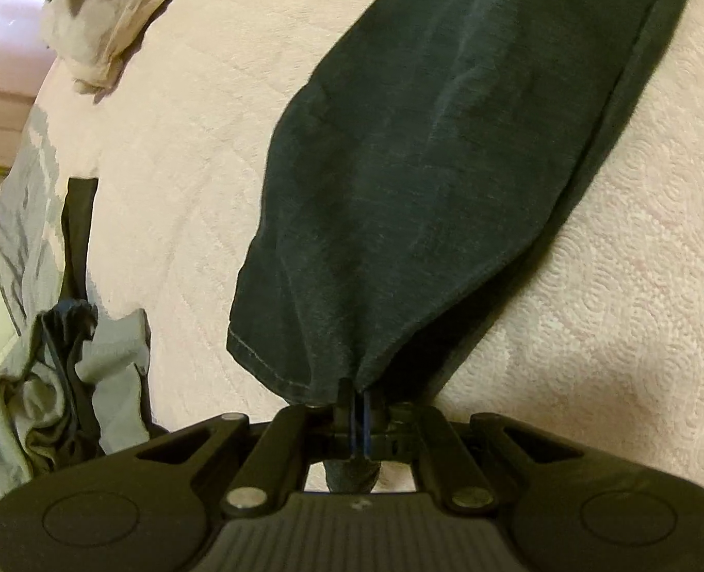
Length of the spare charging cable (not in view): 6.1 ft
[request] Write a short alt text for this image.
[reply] Robot gripper above scattered clothing
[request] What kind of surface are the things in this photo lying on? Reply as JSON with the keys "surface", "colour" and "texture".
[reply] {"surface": "padded fabric cover, like a bedspread", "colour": "cream", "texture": "quilted"}
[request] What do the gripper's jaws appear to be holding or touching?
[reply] The edge of a dark cloth garment
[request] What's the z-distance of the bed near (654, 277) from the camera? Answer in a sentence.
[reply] Looking through the camera, the bed near (654, 277) is about 15.4 centimetres away.
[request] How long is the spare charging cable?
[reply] The spare charging cable is 6.1 ft long.
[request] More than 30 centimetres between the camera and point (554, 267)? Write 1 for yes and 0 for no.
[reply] 0
